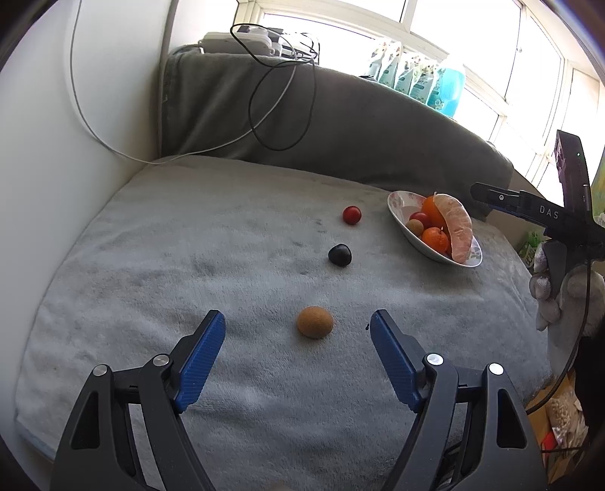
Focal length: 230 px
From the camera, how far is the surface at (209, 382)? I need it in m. 0.129 meters
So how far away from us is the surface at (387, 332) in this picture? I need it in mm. 91 millimeters
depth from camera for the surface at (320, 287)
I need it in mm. 215 millimeters
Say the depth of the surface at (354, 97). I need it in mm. 326 millimeters
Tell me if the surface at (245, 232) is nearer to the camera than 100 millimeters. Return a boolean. False
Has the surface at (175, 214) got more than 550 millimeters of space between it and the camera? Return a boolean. False
